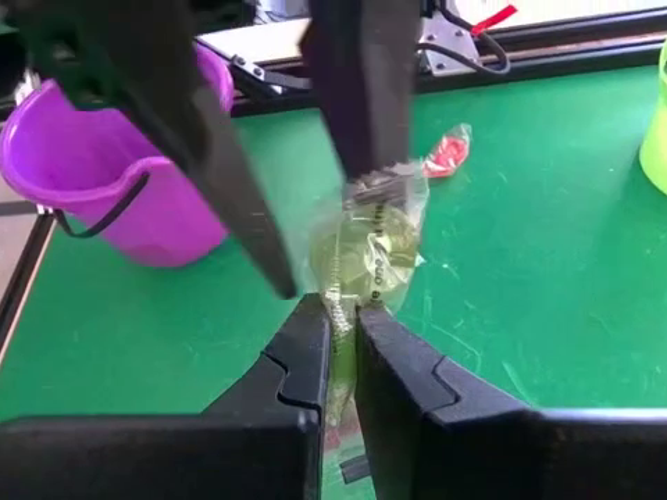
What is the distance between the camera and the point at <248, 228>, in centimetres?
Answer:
Maybe 10.0 centimetres.
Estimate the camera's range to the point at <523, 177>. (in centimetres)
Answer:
Somewhere near 40.0 centimetres.
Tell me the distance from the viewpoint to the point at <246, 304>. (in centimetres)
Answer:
35.7 centimetres.
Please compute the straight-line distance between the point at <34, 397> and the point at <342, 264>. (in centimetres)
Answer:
Approximately 34.1 centimetres.
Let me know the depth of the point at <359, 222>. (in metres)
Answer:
Estimated at 0.107 metres.
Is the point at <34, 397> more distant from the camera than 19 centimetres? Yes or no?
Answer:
yes
